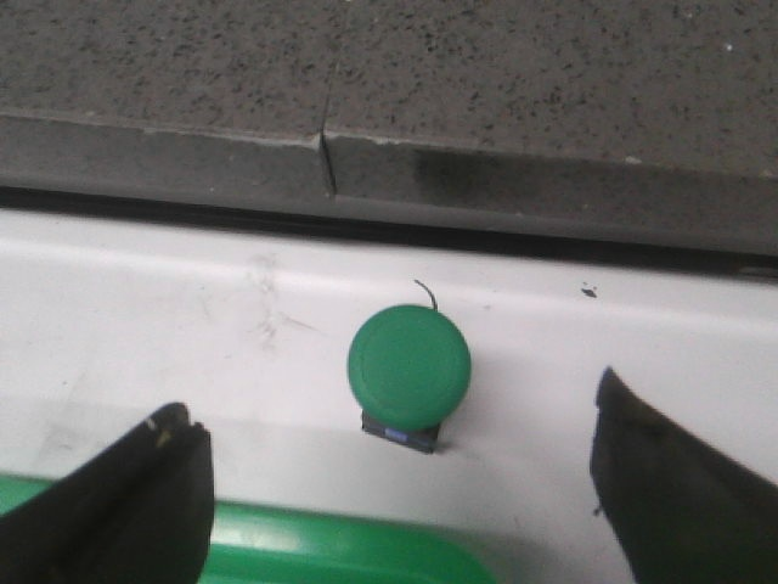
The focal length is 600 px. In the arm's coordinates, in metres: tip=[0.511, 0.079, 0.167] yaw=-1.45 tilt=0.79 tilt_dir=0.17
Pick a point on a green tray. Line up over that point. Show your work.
Green tray: at (260, 544)
Where the gripper would land: (416, 499)
Offset right in the image ≈ -0.052 m
Offset up in the image ≈ -0.016 m
Image right, in the arm's axes = (cos(yaw), sin(yaw)) = (cos(-1.45), sin(-1.45)) = (0.121, -0.993)
Image up, in the arm's axes = (-sin(yaw), cos(yaw)) = (0.993, 0.121)
Move = offset right × image right + offset up × image up = -0.052 × (0.121, -0.993) + (-0.016) × (0.993, 0.121) = (-0.022, 0.050) m
Goal = tip + move = (0.511, 0.079) + (-0.022, 0.050) = (0.489, 0.129) m
Length of the move = √((-0.022)² + 0.050²) = 0.055 m
Lined up before moving (within 0.02 m)? 0.055 ≥ 0.02, so no
